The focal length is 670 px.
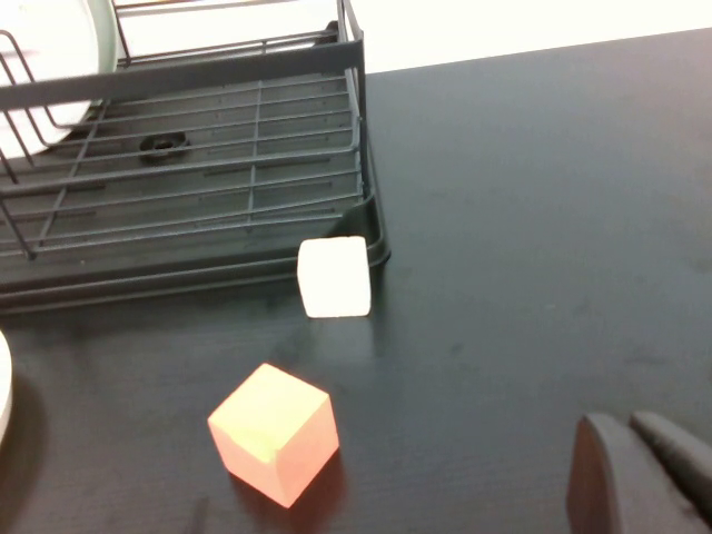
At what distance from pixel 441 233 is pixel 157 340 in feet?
0.589

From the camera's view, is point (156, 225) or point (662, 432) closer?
point (662, 432)

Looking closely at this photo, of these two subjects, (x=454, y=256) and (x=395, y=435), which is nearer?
(x=395, y=435)

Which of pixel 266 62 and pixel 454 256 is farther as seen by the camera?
pixel 454 256

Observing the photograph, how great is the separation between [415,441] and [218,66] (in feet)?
0.653

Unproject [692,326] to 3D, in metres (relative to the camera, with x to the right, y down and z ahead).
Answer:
(0.169, 0.022, 0.339)

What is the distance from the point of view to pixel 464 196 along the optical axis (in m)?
0.446

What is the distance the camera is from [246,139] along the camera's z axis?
513 mm

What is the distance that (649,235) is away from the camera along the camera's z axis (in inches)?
15.58

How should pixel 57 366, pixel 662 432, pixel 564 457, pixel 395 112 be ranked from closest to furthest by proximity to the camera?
pixel 662 432 → pixel 564 457 → pixel 57 366 → pixel 395 112

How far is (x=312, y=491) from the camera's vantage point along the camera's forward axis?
290mm

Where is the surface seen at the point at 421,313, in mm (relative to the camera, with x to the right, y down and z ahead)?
(37, 17, 365)

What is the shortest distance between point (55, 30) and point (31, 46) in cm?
2.1

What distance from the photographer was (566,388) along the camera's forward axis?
0.318 meters

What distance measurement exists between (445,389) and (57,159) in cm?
34.6

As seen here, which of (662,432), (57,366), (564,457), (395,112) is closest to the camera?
(662,432)

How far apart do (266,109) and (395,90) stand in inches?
4.46

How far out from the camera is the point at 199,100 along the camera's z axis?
570 mm

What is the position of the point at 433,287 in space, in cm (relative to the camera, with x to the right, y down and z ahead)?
(4.5, 0.3, 38.0)

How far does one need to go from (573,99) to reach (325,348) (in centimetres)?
31.3

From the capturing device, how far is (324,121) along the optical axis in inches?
20.68

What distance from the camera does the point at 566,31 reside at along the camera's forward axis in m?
0.638

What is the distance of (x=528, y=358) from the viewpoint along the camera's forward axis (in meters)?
0.333
